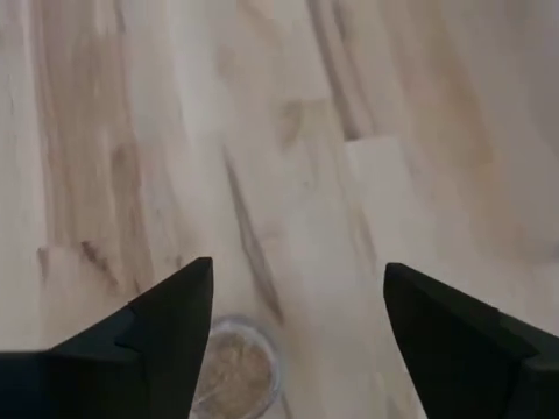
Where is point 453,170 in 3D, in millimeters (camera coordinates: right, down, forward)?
(102, -23, 225)

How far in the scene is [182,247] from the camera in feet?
0.658

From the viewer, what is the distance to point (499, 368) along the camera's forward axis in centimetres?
6.3

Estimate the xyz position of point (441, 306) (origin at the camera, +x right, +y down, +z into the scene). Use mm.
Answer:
(33, 20, 78)

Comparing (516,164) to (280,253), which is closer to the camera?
(280,253)

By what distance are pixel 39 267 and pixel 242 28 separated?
7.23 inches

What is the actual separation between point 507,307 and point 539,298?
2.0 cm

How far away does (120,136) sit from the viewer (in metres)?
0.213

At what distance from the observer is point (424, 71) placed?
9.47 inches

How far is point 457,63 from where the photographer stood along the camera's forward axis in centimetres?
24.4

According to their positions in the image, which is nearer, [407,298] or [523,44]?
[407,298]

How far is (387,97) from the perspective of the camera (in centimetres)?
23.4

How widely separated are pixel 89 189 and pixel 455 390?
7.74 inches

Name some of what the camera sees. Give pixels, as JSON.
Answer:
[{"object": "tan jar", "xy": [235, 371]}]

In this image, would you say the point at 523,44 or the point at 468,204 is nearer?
the point at 468,204

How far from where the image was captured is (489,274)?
21.0 centimetres

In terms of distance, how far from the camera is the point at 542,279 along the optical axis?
212 millimetres
